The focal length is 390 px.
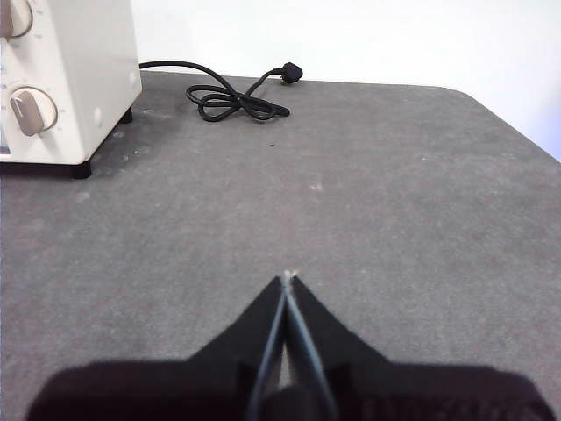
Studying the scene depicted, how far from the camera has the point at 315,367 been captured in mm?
80

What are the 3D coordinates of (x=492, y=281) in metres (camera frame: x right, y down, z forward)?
(0.163, 0.057, 0.317)

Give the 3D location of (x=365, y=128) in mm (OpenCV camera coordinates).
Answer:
(112, -116, 566)

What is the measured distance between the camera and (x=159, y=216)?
35.3 cm

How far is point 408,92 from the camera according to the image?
722 mm

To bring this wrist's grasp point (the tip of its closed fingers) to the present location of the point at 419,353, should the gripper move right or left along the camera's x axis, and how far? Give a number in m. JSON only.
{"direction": "right", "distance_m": 0.085}

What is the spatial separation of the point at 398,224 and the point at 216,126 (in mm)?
281

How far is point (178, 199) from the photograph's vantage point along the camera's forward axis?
0.377m

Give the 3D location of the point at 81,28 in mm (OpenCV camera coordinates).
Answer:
(-179, -158, 346)

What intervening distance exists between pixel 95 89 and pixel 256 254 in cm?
22.8

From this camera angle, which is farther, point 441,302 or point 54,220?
point 54,220

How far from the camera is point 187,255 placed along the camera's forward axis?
12.30 inches

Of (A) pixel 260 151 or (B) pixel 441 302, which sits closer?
(B) pixel 441 302

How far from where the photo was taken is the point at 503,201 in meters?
0.422

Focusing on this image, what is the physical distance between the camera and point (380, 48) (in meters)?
0.702

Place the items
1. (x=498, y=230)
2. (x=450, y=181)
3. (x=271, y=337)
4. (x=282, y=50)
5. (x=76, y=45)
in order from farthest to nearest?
1. (x=282, y=50)
2. (x=450, y=181)
3. (x=498, y=230)
4. (x=76, y=45)
5. (x=271, y=337)

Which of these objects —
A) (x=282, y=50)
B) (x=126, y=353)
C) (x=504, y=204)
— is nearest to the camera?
(x=126, y=353)

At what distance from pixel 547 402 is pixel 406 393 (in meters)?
0.244

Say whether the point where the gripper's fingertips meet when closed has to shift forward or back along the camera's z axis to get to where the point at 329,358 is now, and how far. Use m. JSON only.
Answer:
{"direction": "back", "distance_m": 0.054}

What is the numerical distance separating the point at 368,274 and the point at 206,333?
0.132m

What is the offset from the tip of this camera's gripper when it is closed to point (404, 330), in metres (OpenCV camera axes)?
(0.079, 0.056, 0.135)

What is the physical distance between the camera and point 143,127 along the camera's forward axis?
1.656ft

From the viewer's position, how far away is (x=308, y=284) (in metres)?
0.297

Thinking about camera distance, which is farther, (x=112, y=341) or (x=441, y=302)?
(x=441, y=302)

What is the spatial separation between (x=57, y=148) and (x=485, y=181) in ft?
1.456

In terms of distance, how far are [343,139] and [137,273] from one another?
32.8cm

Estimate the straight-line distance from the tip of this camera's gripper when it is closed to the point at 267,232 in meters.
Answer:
0.212
